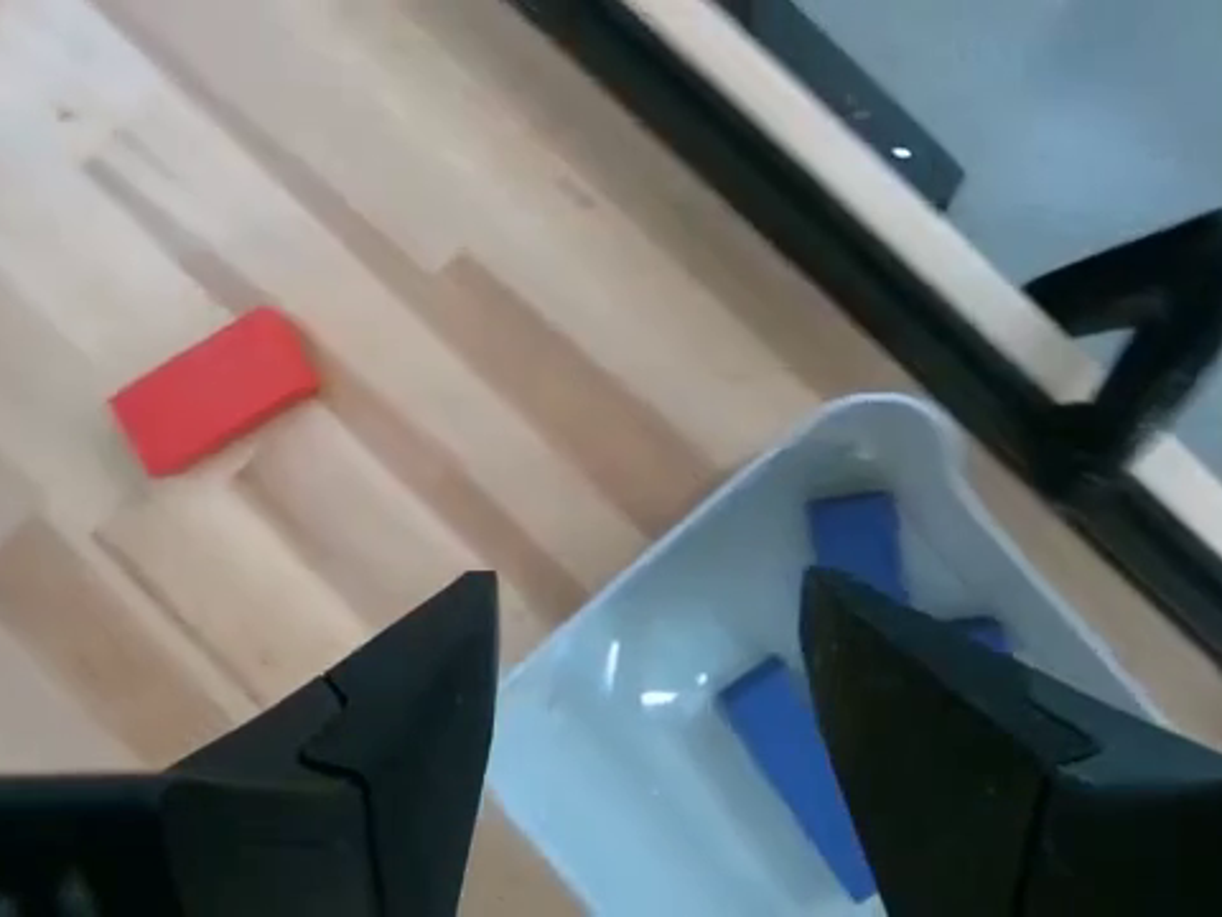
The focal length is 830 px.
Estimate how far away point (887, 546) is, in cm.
25.9
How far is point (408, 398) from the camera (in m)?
0.282
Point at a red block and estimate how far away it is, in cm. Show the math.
Position in the image: (245, 373)
Endpoints: (130, 441), (299, 342)
Size in pixels = sqrt((299 - 130)^2 + (441 - 342)^2) = 196 px
True size ≈ 6.4 cm
Distance from the camera = focal length * true size / size in pixels = 830 * 6.4 / 196 = 27.1 cm
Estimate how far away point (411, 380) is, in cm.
28.2
